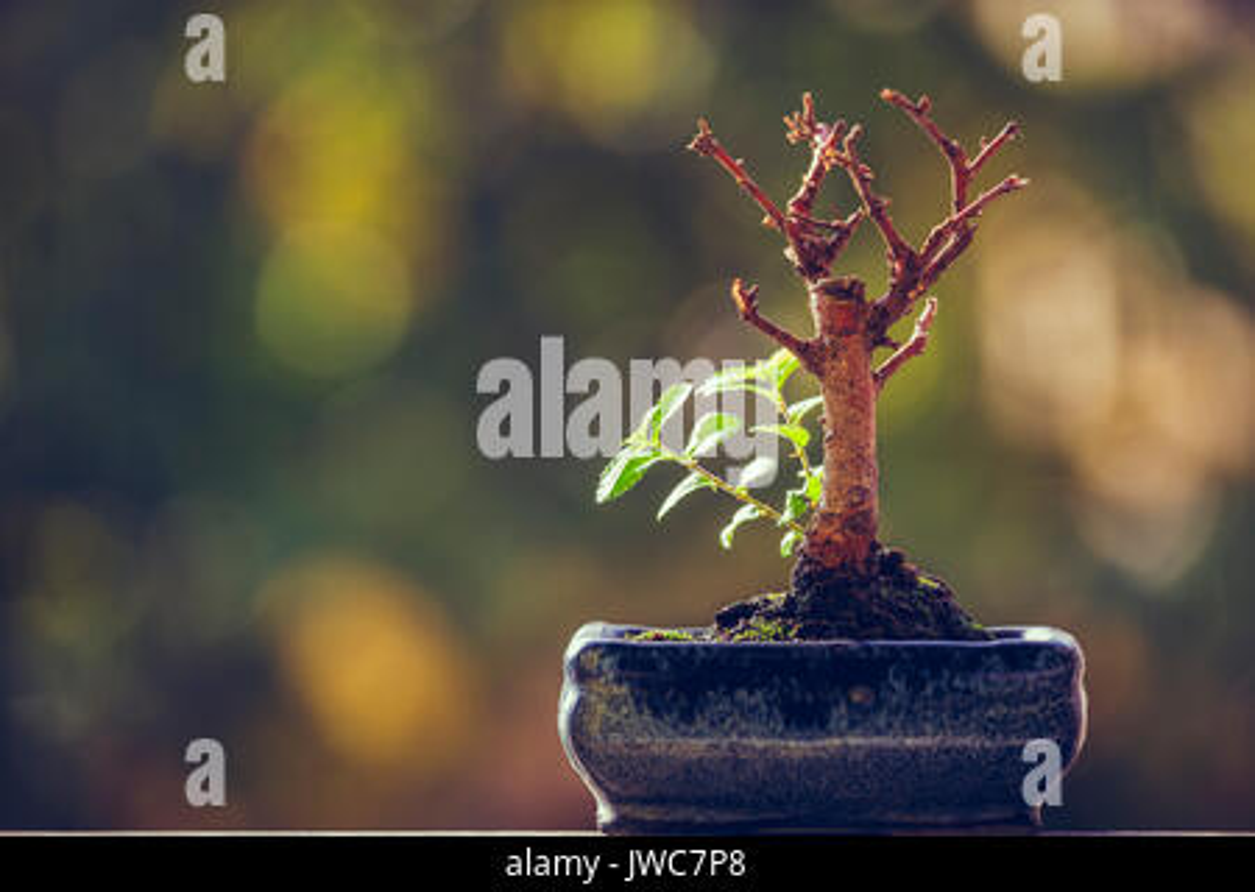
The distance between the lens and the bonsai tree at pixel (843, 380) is 25.0 inches.
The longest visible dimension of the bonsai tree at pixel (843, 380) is 6.2 inches.
